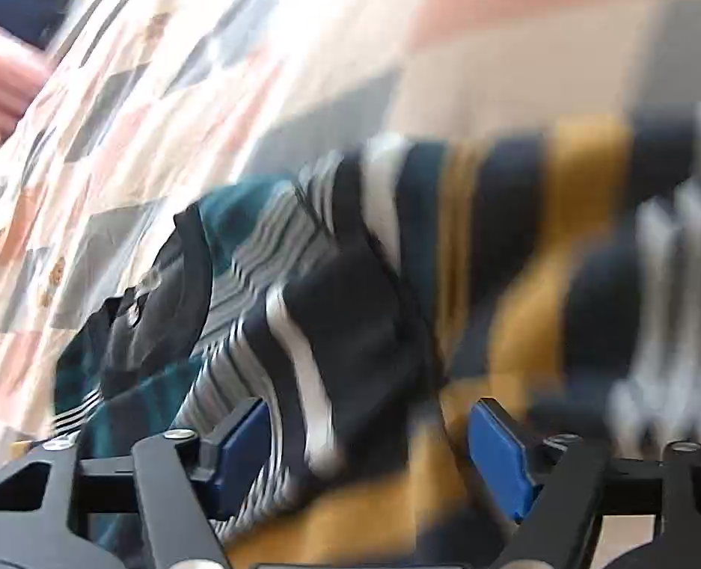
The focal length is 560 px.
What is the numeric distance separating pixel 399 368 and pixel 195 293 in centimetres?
18.6

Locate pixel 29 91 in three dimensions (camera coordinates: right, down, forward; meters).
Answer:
(-1.017, -0.610, 1.483)

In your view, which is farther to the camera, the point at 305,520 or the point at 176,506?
the point at 305,520

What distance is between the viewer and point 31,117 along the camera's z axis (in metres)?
1.00

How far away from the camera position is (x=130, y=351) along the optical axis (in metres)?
0.41

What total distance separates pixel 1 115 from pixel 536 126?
1.86 m

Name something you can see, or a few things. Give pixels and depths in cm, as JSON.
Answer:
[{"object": "sweater", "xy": [339, 348], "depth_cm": 25.9}]

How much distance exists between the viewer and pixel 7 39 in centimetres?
135.7

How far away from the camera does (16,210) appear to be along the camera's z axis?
0.81 m

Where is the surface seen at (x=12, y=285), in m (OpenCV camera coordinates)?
(-0.517, 0.001, 0.744)

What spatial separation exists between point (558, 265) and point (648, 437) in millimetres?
74

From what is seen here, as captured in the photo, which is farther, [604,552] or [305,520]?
[305,520]

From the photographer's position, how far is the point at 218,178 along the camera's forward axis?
42.6 centimetres

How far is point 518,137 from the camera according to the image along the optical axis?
22.5 cm

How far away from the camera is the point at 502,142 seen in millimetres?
227

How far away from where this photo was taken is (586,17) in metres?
0.22

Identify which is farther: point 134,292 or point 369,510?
point 134,292

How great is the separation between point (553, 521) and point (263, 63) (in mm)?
455
